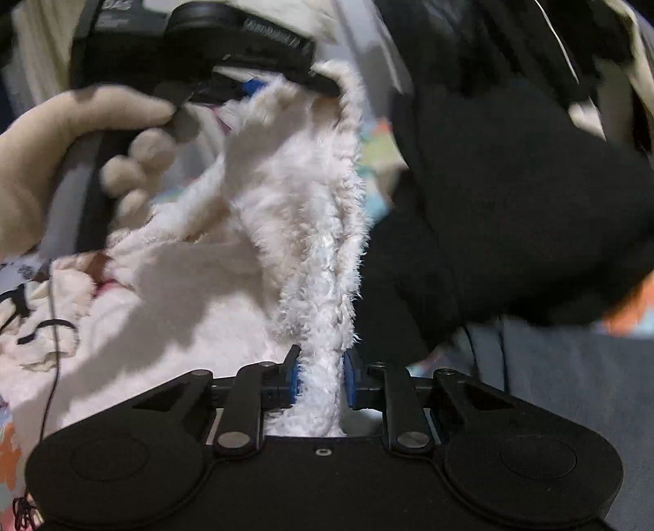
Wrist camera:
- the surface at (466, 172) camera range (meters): 0.160
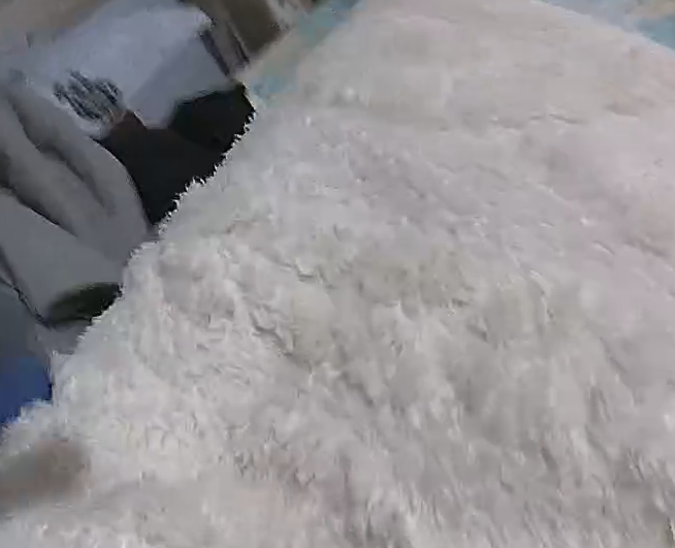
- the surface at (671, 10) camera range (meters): 0.508
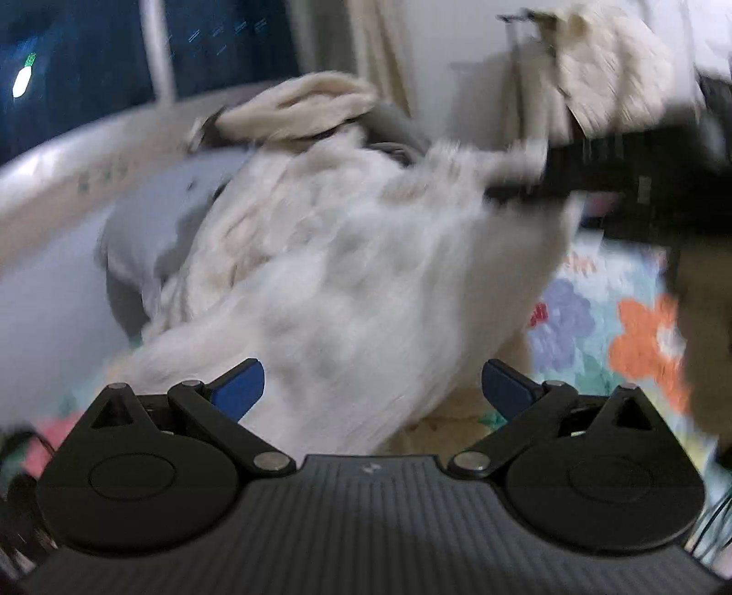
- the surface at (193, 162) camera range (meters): 0.615
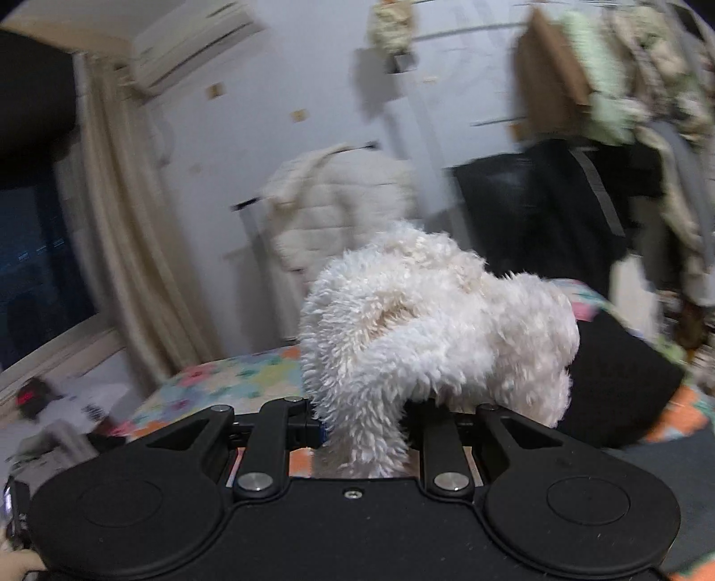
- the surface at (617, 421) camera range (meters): 0.299
